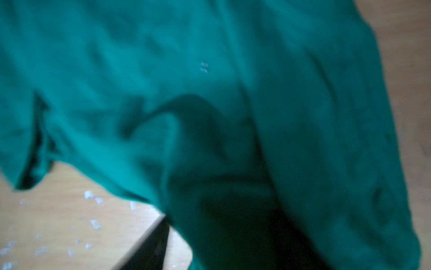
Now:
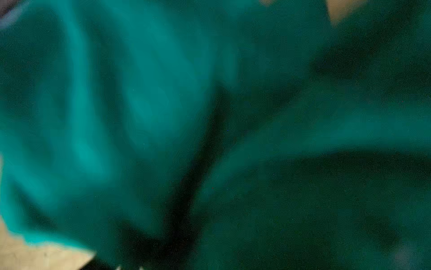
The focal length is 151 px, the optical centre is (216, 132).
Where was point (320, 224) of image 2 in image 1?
moved
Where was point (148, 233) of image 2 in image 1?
moved
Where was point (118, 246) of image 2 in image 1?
on the gripper
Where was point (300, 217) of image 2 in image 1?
moved
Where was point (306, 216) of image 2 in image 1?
moved
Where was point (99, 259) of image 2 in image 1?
on the gripper
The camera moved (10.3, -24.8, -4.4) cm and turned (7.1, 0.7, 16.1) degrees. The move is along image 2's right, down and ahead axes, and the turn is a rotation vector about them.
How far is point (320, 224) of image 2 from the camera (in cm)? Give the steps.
Same point in image 1: it moved, so can't triangulate
Estimated depth ≈ 7.2 cm
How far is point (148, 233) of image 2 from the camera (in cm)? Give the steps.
Same point in image 1: it moved, so can't triangulate
Estimated depth ≈ 9.9 cm
